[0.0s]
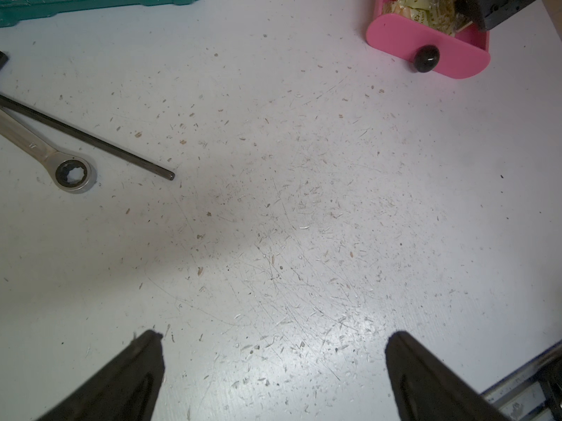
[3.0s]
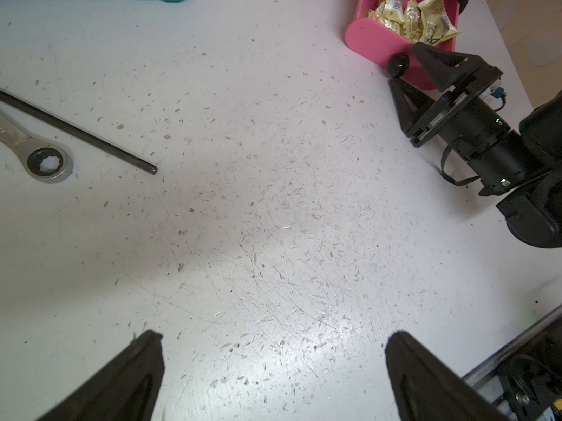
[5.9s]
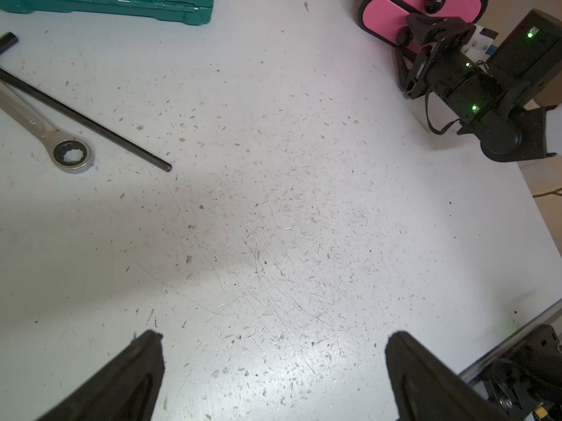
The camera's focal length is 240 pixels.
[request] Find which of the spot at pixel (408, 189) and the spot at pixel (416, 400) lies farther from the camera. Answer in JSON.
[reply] {"result": "spot at pixel (408, 189)"}
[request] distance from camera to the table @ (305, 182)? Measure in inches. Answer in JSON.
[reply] {"result_in": 13}
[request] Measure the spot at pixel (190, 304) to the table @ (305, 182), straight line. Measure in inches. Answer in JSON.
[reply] {"result_in": 8}
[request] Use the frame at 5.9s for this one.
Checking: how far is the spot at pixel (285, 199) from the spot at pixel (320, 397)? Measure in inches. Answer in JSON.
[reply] {"result_in": 8}
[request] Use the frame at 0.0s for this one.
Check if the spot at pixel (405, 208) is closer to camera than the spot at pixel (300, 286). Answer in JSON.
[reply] {"result": false}
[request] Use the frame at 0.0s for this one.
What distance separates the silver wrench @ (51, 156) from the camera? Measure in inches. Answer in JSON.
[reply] {"result_in": 9}
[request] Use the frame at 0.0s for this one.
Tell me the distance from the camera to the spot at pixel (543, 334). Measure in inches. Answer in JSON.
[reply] {"result_in": 13}
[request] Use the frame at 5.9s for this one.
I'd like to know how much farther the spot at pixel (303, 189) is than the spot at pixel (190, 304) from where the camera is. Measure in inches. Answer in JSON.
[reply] {"result_in": 3}
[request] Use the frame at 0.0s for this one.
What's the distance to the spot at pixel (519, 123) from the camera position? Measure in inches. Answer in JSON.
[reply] {"result_in": 15}
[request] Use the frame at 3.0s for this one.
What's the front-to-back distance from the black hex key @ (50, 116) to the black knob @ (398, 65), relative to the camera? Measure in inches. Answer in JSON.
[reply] {"result_in": 5}
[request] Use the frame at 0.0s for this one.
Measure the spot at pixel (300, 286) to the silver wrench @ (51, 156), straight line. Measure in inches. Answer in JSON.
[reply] {"result_in": 11}
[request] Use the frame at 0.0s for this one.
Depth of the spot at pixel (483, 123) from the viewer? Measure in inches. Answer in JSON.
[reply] {"result_in": 14}
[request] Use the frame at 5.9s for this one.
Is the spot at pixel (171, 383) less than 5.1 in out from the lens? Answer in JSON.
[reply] {"result": false}
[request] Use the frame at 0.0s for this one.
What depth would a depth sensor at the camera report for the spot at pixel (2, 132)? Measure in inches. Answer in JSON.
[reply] {"result_in": 8}
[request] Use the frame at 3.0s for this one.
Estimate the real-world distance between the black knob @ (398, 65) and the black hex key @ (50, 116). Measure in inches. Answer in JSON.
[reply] {"result_in": 17}
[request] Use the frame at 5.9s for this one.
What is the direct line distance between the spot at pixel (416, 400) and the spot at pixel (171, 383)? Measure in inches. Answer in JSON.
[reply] {"result_in": 9}
